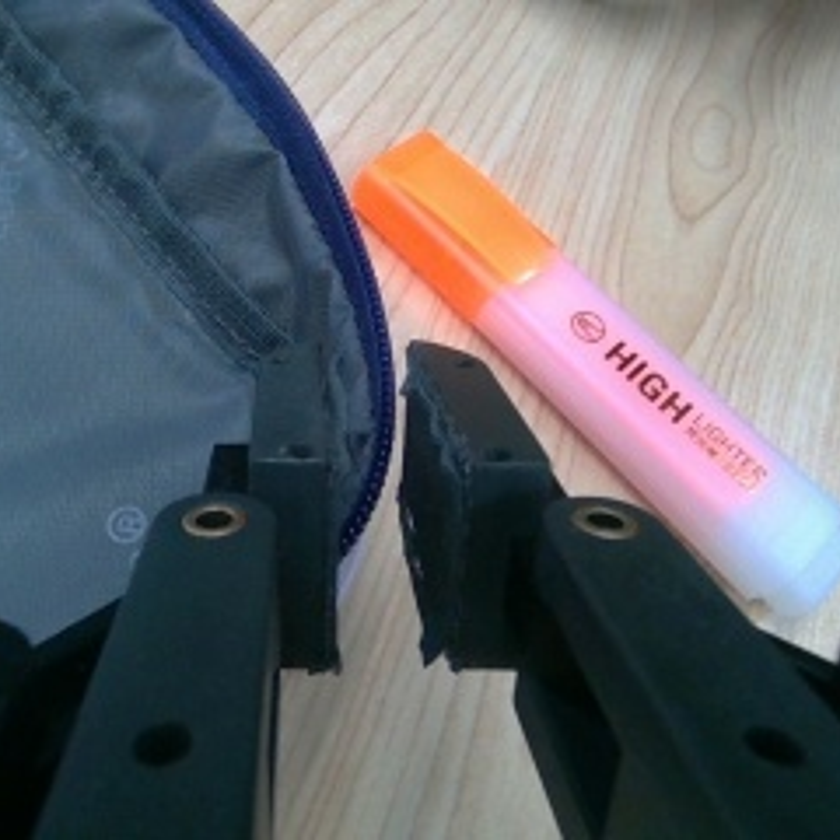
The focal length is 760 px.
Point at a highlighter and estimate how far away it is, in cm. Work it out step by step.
Pixel: (743, 505)
Opposite edges: (392, 152), (830, 590)
Apparent span = sqrt((830 - 392)**2 + (590 - 152)**2) = 619 px
Real span ~ 12.1 cm
Depth = focal length * real span / apparent span = 760 * 12.1 / 619 = 14.9 cm
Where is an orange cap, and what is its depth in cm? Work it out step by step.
Pixel: (428, 201)
Opposite edges: (381, 154), (510, 282)
Apparent span = sqrt((510 - 381)**2 + (282 - 154)**2) = 182 px
Real span ~ 3.9 cm
Depth = focal length * real span / apparent span = 760 * 3.9 / 182 = 16.3 cm
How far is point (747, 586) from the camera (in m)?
0.143
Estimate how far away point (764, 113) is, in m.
0.206
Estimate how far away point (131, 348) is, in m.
0.132
